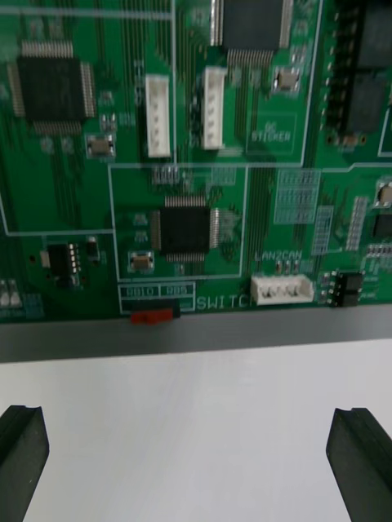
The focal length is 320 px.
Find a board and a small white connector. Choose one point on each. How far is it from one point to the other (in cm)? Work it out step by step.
Board: pixel (110, 169), depth ≈ 5.8 cm
Small white connector: pixel (157, 91), depth ≈ 5.3 cm
Difference across the image ≈ 1.4 cm
Depth difference = 5.8 − 5.3 = 0.5 cm
Straight-line distance = √(difference across the image² + depth difference²) = √(1.4² + 0.5²) = 1.5 cm
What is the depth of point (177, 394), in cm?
26.2
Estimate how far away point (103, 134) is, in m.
0.06
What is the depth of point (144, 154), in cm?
5.8
